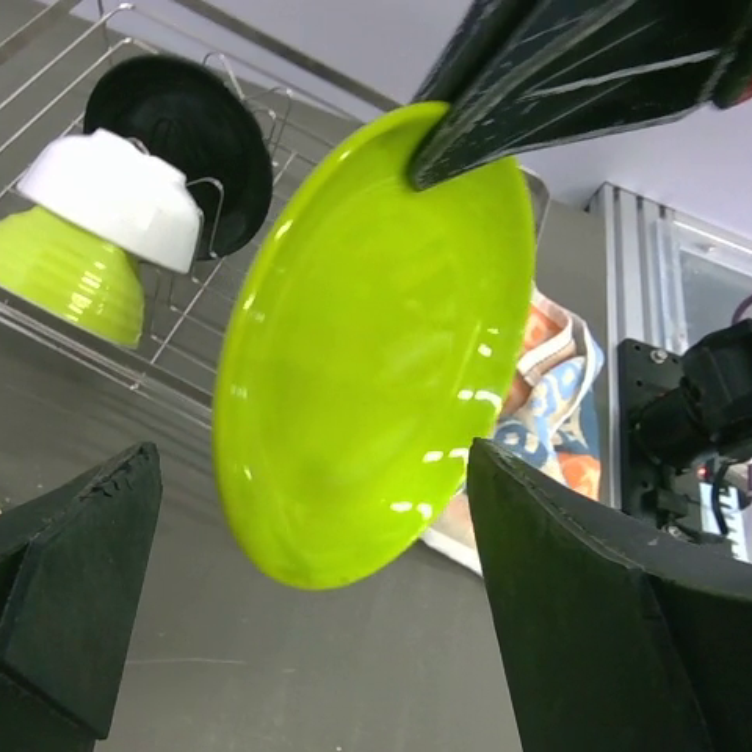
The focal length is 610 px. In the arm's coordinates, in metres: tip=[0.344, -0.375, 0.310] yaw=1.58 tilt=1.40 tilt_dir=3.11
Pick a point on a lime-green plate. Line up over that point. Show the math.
Lime-green plate: at (373, 336)
Going straight down, the gripper lands at: (285, 503)
Offset right in the image ~ 0.025 m
Offset up in the image ~ 0.054 m
Image right, in the arm's axes = (cos(yaw), sin(yaw)) = (cos(1.58), sin(1.58)) = (-0.009, 1.000)
Image up, in the arm's axes = (-sin(yaw), cos(yaw)) = (-1.000, -0.009)
Move = offset right * image right + offset up * image up = 0.025 * (-0.009, 1.000) + 0.054 * (-1.000, -0.009) = (-0.054, 0.025) m
Goal = tip + move = (0.344, -0.375) + (-0.054, 0.025) = (0.290, -0.350) m
Distance to move = sqrt((-0.054)**2 + 0.025**2) = 0.060 m
Lined up before the move (within 0.02 m)? 0.060 >= 0.02, so no
